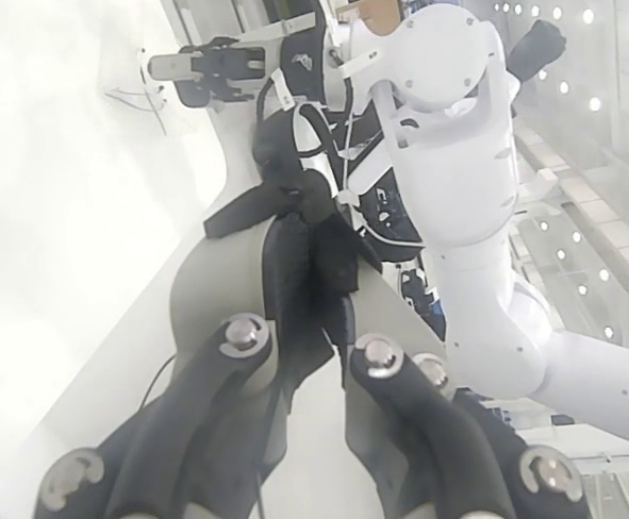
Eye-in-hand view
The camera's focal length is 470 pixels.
For pixel <104, 251> versus pixel <15, 128>, the deeper object is pixel <104, 251>.
Depth-wise, pixel <448, 28> exceeds pixel <175, 423> by 27.4 centimeters.
With pixel <358, 267> set to zero depth, pixel <544, 135> sits at 697.7 centimeters.
In this image, the depth of pixel <224, 74> is roughly 40.0 centimeters.
